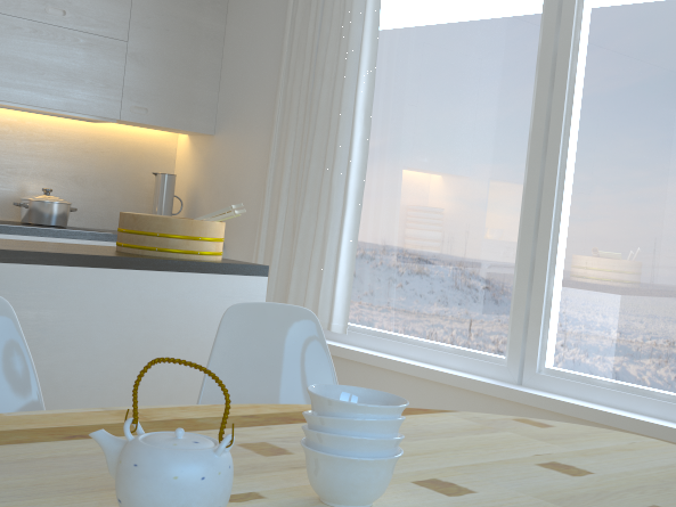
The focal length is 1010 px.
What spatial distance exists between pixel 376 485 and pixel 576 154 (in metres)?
2.81

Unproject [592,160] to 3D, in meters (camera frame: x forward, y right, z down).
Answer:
(3.94, 1.00, -0.37)

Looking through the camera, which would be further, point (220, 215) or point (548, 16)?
point (548, 16)

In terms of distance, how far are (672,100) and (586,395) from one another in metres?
1.16

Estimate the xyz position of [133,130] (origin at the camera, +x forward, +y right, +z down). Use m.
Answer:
(5.89, -1.18, -0.71)

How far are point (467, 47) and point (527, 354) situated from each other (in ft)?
4.60

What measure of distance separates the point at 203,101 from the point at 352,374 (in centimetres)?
190

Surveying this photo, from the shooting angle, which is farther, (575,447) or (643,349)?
(643,349)

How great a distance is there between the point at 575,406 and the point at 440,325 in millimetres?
890

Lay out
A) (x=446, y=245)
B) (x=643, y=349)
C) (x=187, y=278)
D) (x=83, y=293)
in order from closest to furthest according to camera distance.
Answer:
(x=83, y=293)
(x=187, y=278)
(x=643, y=349)
(x=446, y=245)

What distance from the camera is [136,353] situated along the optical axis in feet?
10.9

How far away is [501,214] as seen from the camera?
4273 mm

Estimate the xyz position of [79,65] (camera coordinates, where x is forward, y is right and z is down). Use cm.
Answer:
(522, -133, -97)

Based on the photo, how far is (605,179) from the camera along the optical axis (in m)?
3.88

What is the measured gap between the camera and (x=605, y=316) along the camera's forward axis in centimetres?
385

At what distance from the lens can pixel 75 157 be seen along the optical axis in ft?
18.6

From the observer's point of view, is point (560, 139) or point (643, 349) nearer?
point (643, 349)

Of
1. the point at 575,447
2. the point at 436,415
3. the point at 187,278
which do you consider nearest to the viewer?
the point at 575,447

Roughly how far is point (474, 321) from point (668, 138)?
3.83 feet

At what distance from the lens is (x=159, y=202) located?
5.78 meters

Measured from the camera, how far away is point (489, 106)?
4.35 m

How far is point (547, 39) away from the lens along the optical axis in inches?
161

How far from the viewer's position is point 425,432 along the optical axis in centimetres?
204
